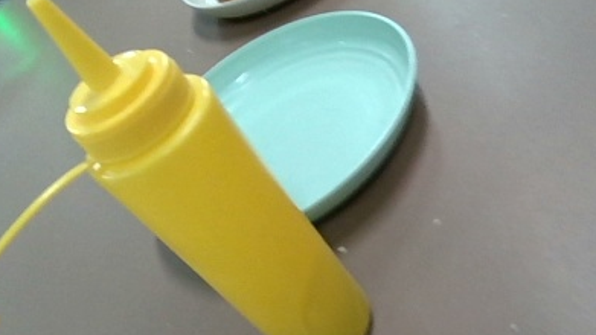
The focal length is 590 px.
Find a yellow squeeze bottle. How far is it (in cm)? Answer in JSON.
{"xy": [165, 148], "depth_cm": 17.3}
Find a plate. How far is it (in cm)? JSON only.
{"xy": [317, 93], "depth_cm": 39.8}
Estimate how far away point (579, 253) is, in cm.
25.3
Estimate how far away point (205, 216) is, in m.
0.191
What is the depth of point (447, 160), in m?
0.319
